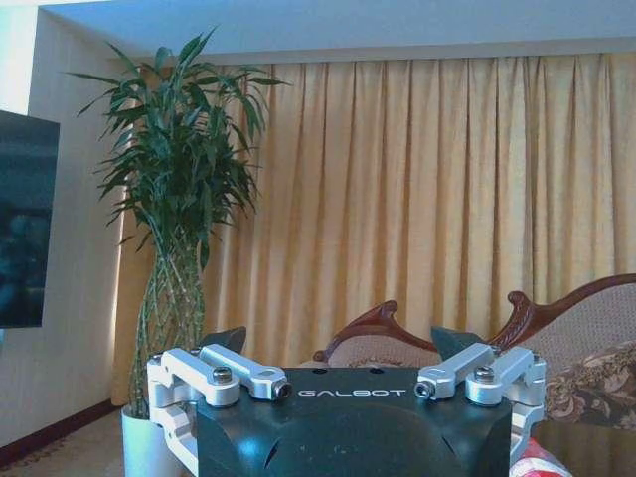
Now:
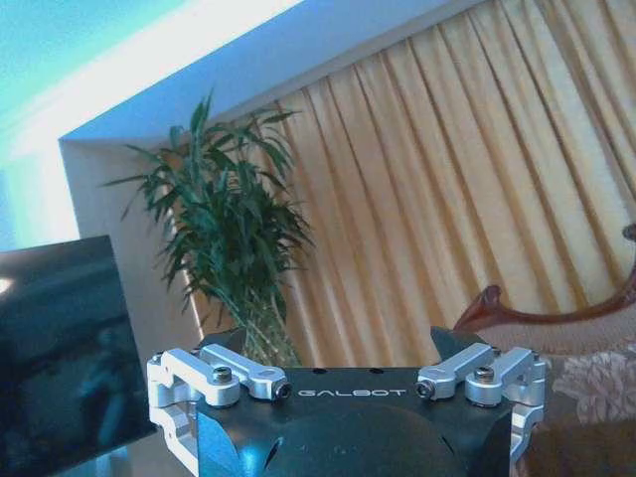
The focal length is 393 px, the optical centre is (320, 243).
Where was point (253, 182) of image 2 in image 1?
[221, 131]
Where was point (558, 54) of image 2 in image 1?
[524, 130]
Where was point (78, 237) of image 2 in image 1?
[25, 113]
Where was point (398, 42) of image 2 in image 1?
[402, 60]
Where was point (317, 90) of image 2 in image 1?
[313, 72]
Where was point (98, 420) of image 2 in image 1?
out of view
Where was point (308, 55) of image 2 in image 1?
[316, 36]
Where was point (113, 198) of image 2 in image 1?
[77, 90]
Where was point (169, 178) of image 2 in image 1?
[141, 94]
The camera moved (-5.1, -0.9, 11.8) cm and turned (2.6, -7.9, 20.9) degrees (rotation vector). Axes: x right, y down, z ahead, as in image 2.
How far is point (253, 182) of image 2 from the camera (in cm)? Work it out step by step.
In image 1: (221, 131)
Lens distortion: small
With the camera's turn undone = (221, 131) rotated by (-2.6, 7.9, -20.9) degrees = (248, 184)
Disparity in x = 248 - 253 = -5 px, too small to triangulate
Estimated depth ≈ 193.0 cm
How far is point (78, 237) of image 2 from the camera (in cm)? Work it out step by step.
In image 1: (25, 113)
Lens distortion: small
With the camera's turn undone = (25, 113) rotated by (-2.6, 7.9, -20.9) degrees = (83, 236)
Disparity in x = 83 - 78 = 5 px, too small to triangulate
Estimated depth ≈ 199.7 cm
